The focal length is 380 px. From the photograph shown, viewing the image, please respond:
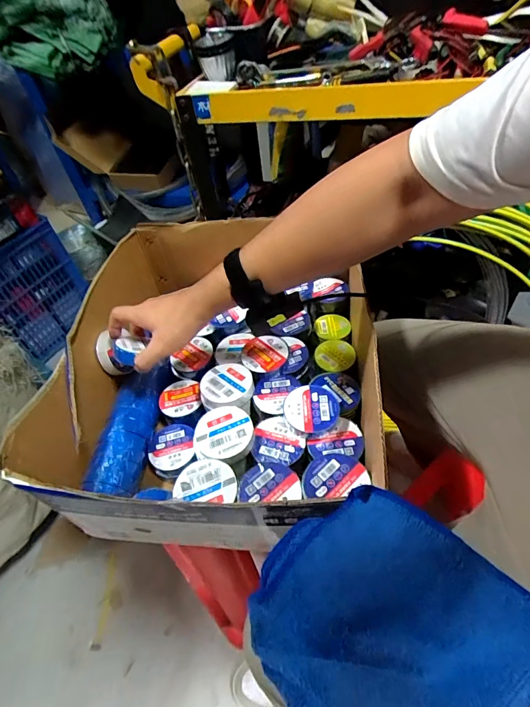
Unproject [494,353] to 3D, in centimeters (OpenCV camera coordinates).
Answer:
(29.1, 0.0, 48.2)

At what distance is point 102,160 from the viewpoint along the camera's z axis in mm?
1428

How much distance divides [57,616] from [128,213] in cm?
143.9

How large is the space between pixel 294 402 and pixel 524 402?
0.816 ft

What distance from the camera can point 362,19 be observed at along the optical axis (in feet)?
2.29

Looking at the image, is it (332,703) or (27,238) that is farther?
(27,238)

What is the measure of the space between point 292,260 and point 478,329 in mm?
296

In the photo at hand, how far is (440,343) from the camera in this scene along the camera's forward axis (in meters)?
0.51

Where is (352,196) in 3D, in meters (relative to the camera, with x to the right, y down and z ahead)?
(0.074, -0.132, 0.321)

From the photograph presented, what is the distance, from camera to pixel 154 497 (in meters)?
0.44

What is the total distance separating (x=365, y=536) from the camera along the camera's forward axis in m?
0.23

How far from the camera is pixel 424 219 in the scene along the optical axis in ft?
1.03

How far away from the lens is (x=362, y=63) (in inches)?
25.23

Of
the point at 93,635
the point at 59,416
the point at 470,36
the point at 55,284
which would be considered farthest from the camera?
the point at 55,284

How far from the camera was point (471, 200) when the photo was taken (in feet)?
0.92

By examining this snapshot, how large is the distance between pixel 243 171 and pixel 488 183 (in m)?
1.53

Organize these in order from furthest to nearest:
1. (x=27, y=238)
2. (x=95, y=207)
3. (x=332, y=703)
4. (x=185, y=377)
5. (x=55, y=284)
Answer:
(x=95, y=207), (x=55, y=284), (x=27, y=238), (x=185, y=377), (x=332, y=703)

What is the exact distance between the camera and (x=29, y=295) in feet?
3.73

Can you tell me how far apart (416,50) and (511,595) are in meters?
0.81

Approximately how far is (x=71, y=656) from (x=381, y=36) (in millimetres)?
1341

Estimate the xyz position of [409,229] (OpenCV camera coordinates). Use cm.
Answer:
(12.3, -10.6, 32.4)

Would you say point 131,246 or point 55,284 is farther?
point 55,284

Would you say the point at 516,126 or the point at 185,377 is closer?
the point at 516,126
